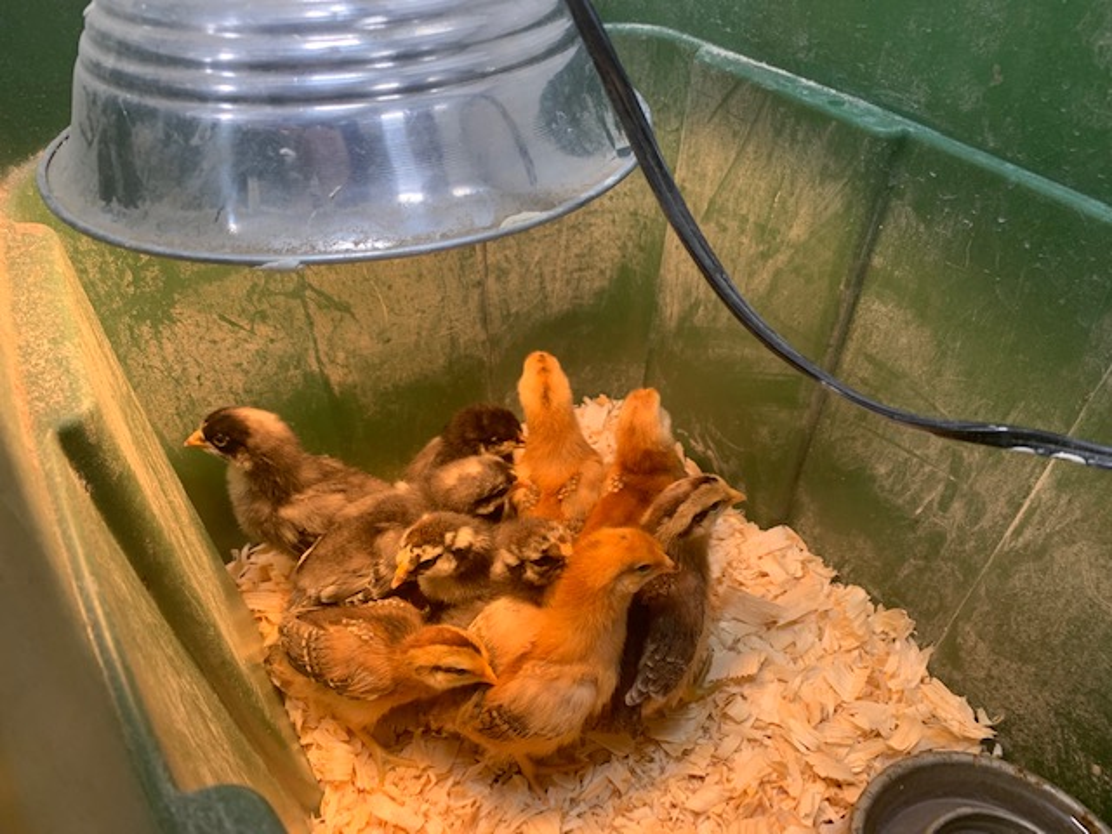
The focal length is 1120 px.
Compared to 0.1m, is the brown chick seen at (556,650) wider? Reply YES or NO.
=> NO
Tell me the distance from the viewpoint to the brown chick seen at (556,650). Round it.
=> approx. 0.51m
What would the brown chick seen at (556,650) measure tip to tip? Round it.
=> approx. 0.12m
